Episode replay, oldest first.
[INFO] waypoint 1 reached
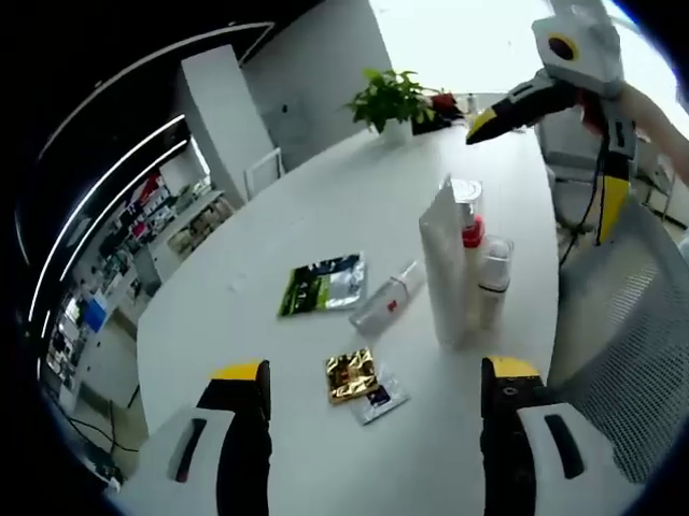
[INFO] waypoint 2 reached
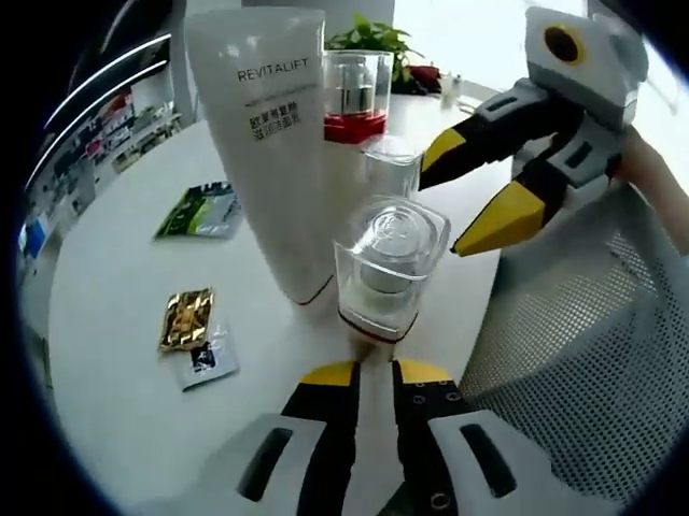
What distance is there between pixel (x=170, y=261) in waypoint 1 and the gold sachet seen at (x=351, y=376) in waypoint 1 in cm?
About 214.5 centimeters, straight-line.
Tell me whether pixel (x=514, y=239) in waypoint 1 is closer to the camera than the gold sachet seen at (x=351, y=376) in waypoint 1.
no
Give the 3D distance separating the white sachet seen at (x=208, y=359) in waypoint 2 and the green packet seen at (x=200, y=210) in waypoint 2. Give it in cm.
Approximately 20.9 centimeters.
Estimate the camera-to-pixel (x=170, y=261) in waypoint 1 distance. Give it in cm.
It's about 148.7 centimeters away.
